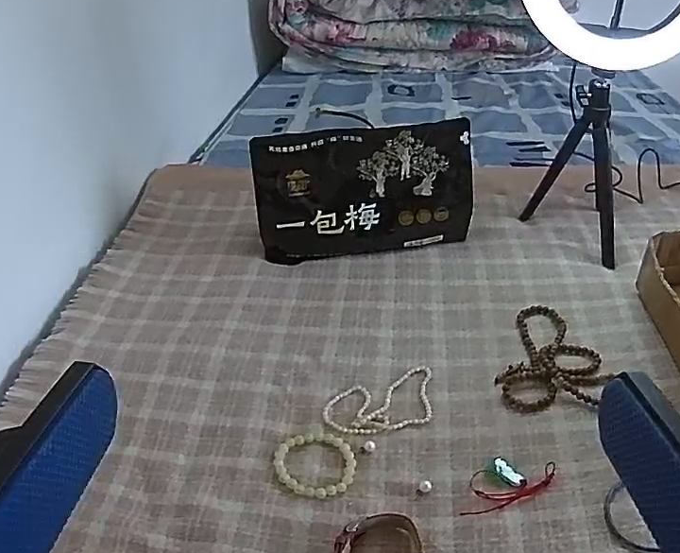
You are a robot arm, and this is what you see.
Operator: Which of the checked blanket near (200, 347) and the black snack bag near (362, 203) is the camera farther from?
Robot: black snack bag
Operator: depth of the loose pearl near (423, 488)
Report lengths in millimetres. Digits only.
Robot: 391
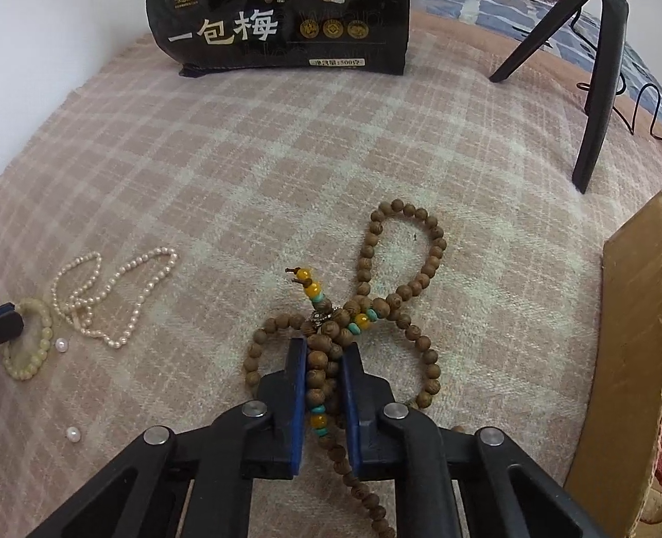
Operator: Which of the black snack bag near (280, 1) and the point at (73, 337) is the camera farther from?
Robot: black snack bag near (280, 1)
Operator: depth of the point at (363, 236)
Report lengths in millimetres. Digits only.
Robot: 156
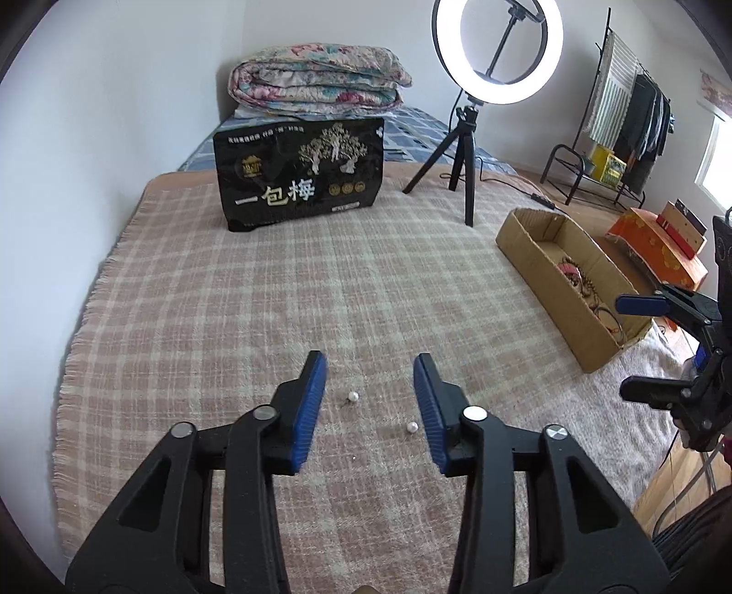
Operator: Which of the folded quilt near (316, 78) and the plaid blanket near (275, 283) is the camera farther from?
Robot: folded quilt
Operator: depth of the point at (450, 79)
Report lengths in millimetres. Digits only.
Robot: 1366
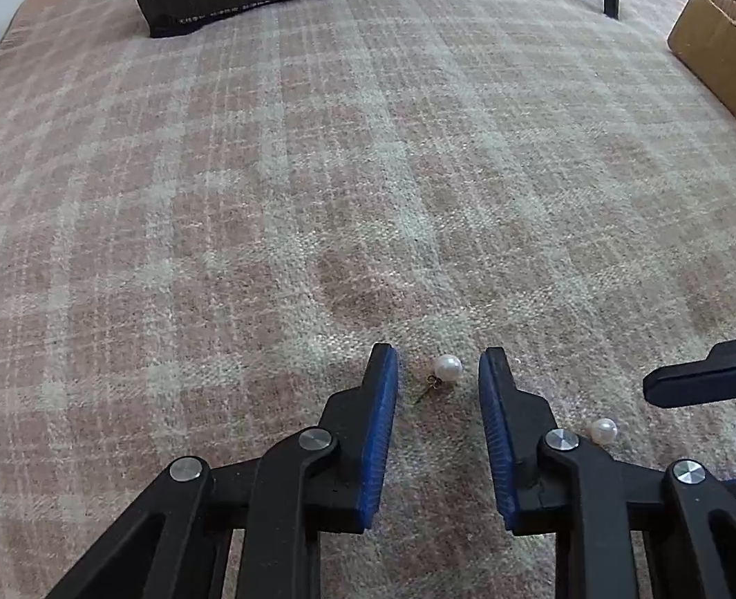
Operator: Which of the checked pink blanket near (225, 201) and the point at (631, 438) is the camera farther from?
Robot: checked pink blanket near (225, 201)
Operator: depth of the point at (337, 483)
Report lengths in millimetres. Digits only.
Robot: 74
